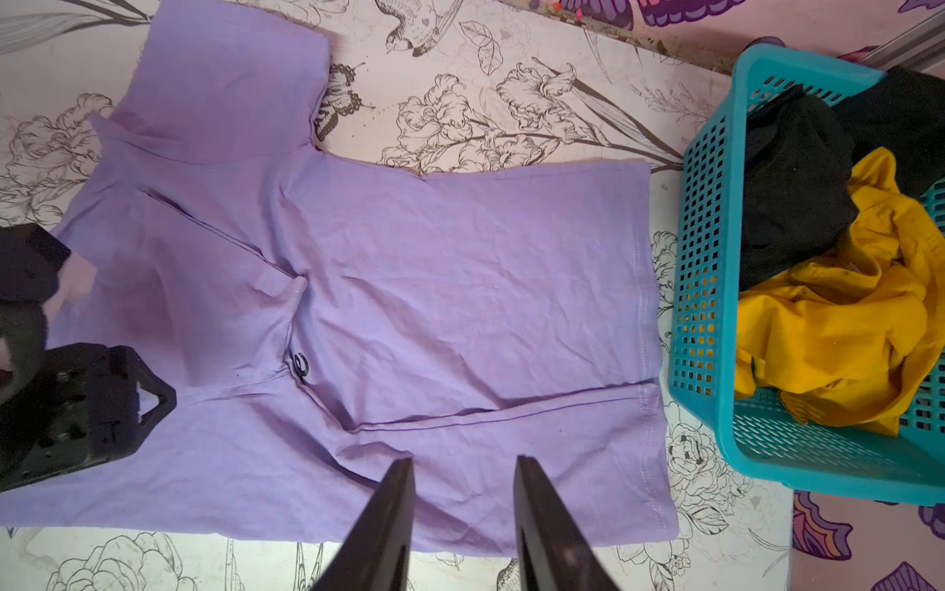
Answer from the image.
- Where does the black t-shirt near (792, 194) lie vertically with respect to the gripper's line of approach, according to the wrist camera, in inches?
- Measured in the wrist cam image, the black t-shirt near (792, 194)'s vertical distance from the end effector's aim line is 1.0 inches up.
- Is the mustard-yellow t-shirt near (844, 328) to your left, gripper-wise?
- No
- Forward gap along the approach axis between gripper tips and the black t-shirt near (792, 194), in inches?
- The forward distance from the fingertips along the gripper's pointing direction to the black t-shirt near (792, 194) is 9.6 inches.
- What's the distance between the gripper's fingertips and the teal lattice basket near (706, 256), in inches?
- From the end effector fingertips to the teal lattice basket near (706, 256) it is 13.3 inches.
- How far across, left or right, is the black t-shirt near (792, 194) from the jaws, in inches?
- The horizontal offset in the image from the tool tip to the black t-shirt near (792, 194) is 11.6 inches right.
- Say the depth of the mustard-yellow t-shirt near (844, 328). In inches, please.
- The z-distance from the camera to the mustard-yellow t-shirt near (844, 328) is 10.9 inches.
